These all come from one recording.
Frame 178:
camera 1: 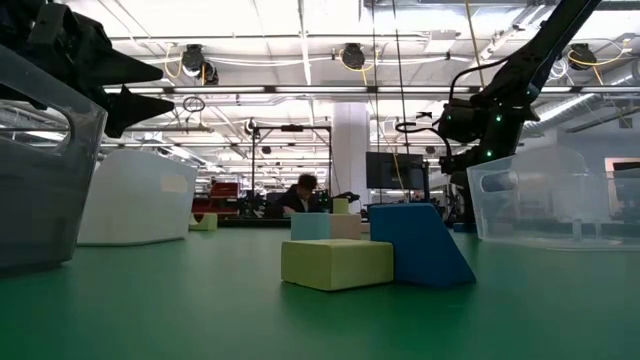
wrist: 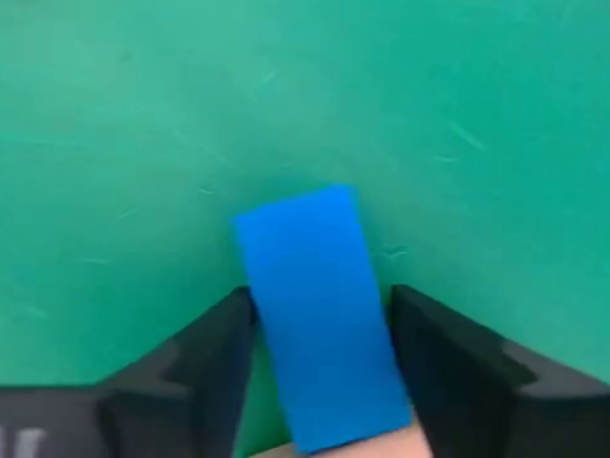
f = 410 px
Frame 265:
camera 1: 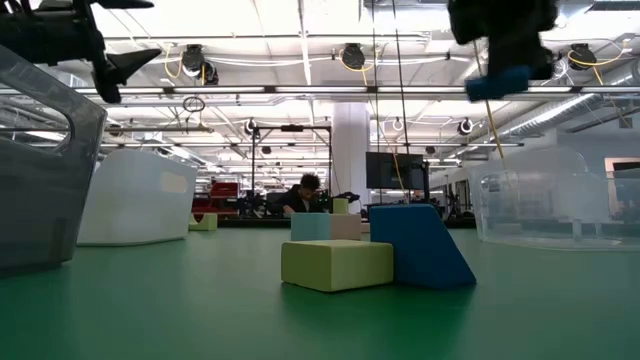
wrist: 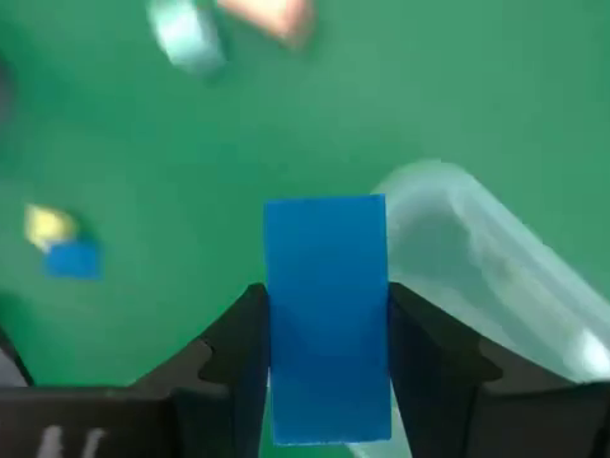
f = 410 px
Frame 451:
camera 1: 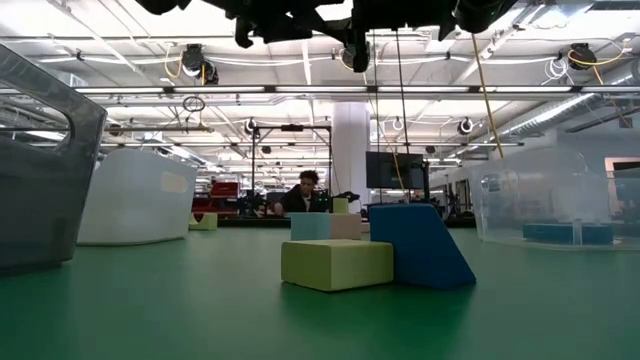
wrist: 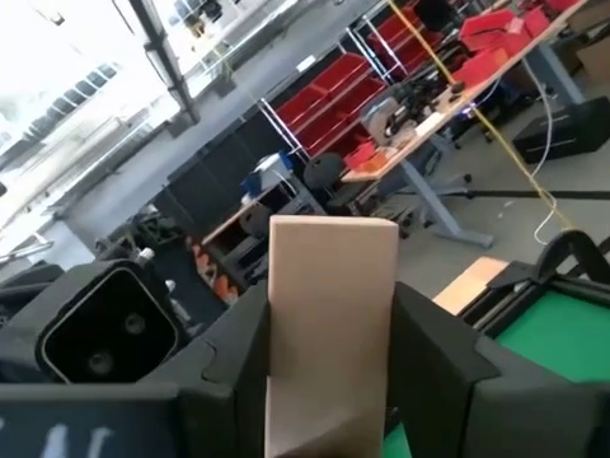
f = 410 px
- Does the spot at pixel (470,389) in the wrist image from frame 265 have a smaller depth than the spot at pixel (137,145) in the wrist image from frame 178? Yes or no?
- Yes.
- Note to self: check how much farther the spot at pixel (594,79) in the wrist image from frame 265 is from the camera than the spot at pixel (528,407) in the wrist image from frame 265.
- 0.180 metres.
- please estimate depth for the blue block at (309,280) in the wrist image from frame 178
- 0.098 metres.
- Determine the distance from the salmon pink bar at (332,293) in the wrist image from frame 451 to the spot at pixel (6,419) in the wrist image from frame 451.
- 0.072 metres.
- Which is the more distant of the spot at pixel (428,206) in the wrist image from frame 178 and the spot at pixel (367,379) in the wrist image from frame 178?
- The spot at pixel (428,206) in the wrist image from frame 178.
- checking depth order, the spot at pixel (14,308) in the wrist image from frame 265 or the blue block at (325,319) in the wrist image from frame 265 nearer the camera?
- The blue block at (325,319) in the wrist image from frame 265.
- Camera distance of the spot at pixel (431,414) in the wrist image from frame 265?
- 0.075 metres.
